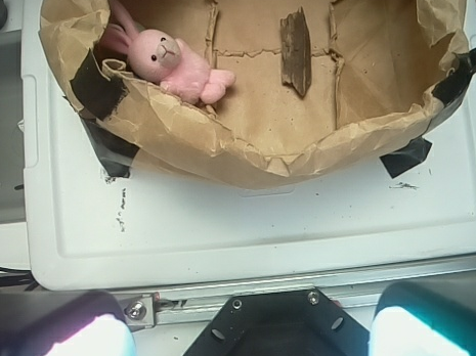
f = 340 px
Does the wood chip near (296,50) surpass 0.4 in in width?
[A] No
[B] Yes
B
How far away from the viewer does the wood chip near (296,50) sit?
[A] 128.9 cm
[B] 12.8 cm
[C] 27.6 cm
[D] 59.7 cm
C
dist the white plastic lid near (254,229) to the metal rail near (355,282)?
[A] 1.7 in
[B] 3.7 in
B
